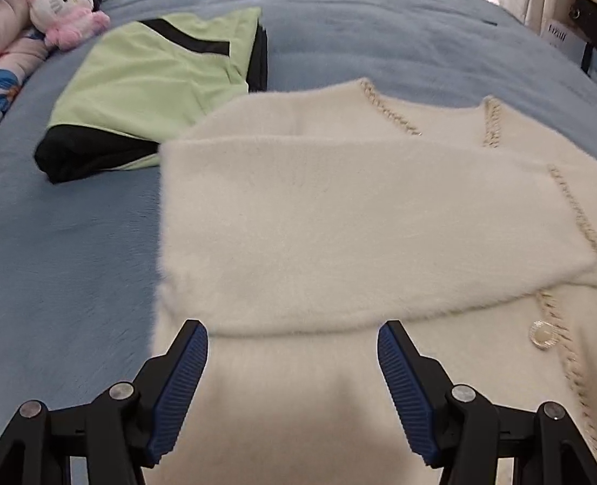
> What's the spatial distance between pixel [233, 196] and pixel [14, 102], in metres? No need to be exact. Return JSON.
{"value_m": 0.59}
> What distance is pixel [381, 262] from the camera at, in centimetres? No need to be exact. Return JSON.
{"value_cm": 24}
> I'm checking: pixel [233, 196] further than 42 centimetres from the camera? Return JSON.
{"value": false}
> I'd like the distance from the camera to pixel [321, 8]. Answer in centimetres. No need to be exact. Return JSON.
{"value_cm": 58}
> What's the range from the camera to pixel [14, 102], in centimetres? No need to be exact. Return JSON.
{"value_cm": 44}
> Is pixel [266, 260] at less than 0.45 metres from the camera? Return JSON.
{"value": true}
